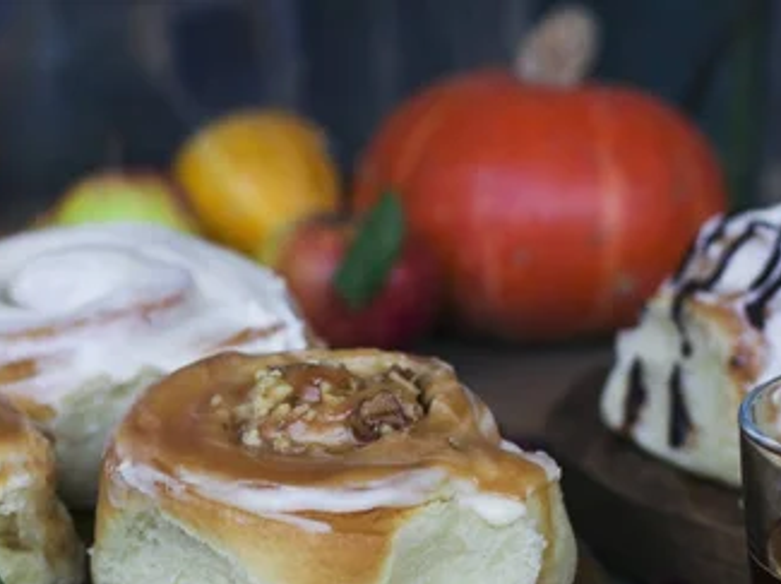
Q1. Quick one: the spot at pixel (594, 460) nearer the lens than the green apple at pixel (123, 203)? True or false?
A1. True

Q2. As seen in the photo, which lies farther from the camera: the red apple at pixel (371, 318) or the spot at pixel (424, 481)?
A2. The red apple at pixel (371, 318)

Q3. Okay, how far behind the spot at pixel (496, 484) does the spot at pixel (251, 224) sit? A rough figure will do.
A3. Around 341 millimetres

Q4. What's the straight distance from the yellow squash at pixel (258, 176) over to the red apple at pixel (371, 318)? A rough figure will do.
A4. Around 116 millimetres

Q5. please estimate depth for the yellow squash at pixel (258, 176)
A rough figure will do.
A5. Around 1146 millimetres

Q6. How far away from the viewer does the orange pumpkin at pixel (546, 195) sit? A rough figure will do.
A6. Around 1081 millimetres

